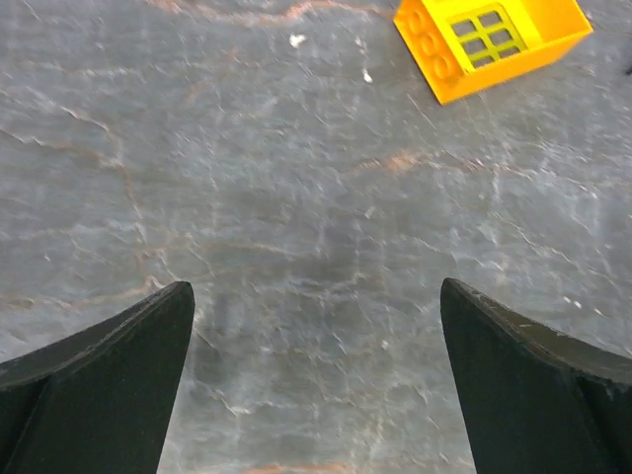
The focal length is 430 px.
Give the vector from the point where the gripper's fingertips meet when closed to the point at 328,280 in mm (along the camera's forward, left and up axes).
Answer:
(78, -6, -4)

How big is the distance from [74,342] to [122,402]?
0.017 m

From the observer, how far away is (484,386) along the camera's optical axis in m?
0.110

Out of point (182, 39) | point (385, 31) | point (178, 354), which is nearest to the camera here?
point (178, 354)

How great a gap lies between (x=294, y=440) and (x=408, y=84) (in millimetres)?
212

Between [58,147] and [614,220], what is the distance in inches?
12.81

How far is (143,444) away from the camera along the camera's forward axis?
10.8 cm

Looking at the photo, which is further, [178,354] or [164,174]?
[164,174]

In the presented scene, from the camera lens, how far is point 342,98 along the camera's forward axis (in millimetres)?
252

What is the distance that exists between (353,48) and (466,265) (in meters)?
0.147

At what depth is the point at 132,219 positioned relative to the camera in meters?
0.218

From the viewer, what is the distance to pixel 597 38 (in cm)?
29.5

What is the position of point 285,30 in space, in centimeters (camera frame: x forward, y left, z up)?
(25.6, 1.8, 12.4)

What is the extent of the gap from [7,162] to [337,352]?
192 mm

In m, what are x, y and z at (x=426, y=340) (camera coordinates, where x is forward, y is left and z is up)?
(0.228, -0.059, -0.056)

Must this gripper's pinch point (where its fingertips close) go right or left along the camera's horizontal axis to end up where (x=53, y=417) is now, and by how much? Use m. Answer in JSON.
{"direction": "left", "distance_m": 0.045}

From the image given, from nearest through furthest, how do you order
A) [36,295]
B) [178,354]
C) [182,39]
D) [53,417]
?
[53,417], [178,354], [36,295], [182,39]

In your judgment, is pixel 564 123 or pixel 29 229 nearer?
pixel 29 229

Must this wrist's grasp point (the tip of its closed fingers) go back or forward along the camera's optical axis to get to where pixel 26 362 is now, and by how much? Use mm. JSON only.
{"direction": "back", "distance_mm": 66}

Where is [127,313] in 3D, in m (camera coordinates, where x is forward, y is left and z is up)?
(0.114, 0.050, -0.020)

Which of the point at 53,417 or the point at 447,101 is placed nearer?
the point at 53,417

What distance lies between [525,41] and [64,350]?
1.016ft

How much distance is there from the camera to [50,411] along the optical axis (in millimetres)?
72

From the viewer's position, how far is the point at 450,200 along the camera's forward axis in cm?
24.9

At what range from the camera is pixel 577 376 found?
71 mm

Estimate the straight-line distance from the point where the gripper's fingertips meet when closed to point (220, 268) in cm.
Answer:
8.6

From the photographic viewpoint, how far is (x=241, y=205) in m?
0.228
